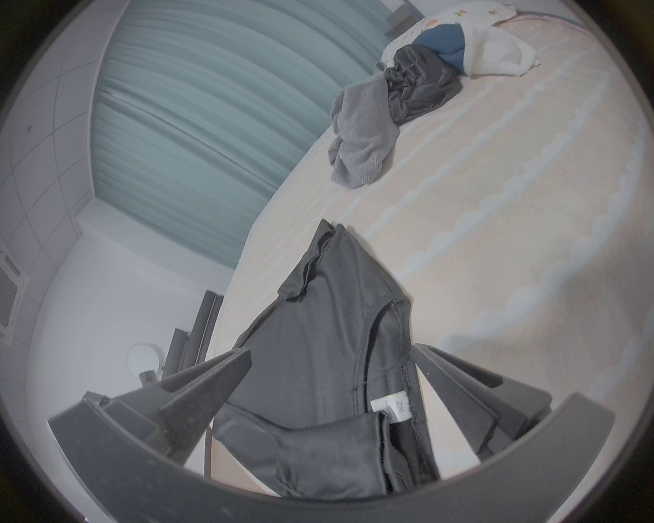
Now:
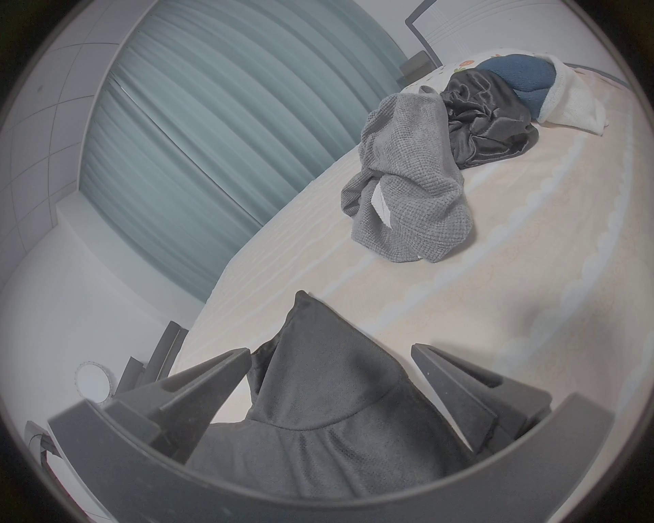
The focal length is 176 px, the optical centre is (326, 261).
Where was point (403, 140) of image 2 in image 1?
[345, 121]
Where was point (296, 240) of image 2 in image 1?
[305, 191]
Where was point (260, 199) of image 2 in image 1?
[271, 165]
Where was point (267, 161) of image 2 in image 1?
[271, 130]
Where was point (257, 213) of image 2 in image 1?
[270, 177]
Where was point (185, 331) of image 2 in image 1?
[221, 297]
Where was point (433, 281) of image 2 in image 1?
[366, 193]
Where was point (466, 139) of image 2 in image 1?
[400, 104]
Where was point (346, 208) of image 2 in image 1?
[333, 163]
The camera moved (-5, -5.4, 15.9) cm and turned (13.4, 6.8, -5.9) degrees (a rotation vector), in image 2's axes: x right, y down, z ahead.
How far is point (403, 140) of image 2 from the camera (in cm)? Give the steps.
In image 1: (345, 121)
Lens distortion: too large to triangulate
Estimated depth ~ 13.5 cm
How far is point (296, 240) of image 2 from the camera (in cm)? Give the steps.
In image 1: (305, 191)
Lens distortion: small
Corrected for the turn = (305, 191) rotated by (-13.4, -6.8, 5.9) degrees = (290, 232)
Disparity in y = 232 - 240 = -8 px, too small to triangulate
Estimated depth ~ 43.6 cm
